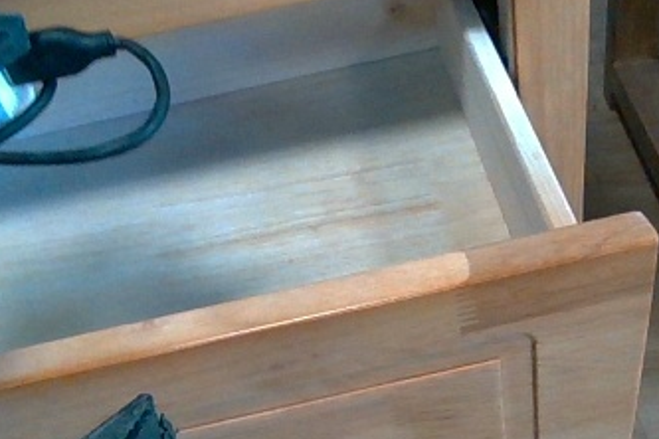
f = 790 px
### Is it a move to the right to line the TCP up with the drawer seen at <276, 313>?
No

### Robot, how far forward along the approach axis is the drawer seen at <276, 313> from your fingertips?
11.0 centimetres

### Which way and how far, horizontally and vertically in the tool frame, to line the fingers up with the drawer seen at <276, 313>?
Left by 4.6 centimetres, then down by 6.3 centimetres

